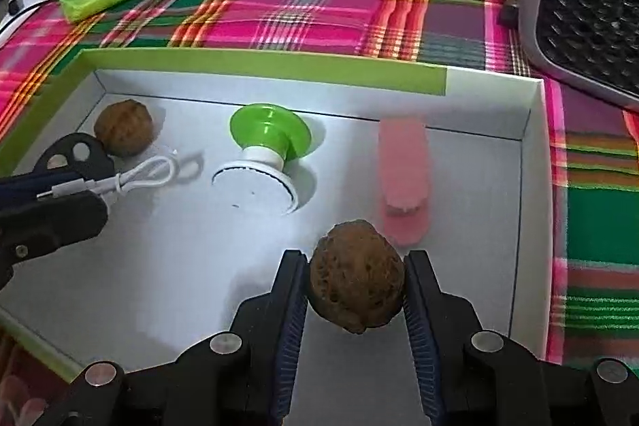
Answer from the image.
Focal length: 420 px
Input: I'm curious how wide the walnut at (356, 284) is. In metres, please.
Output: 0.029 metres.
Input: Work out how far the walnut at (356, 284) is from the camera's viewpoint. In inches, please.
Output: 4.0 inches.
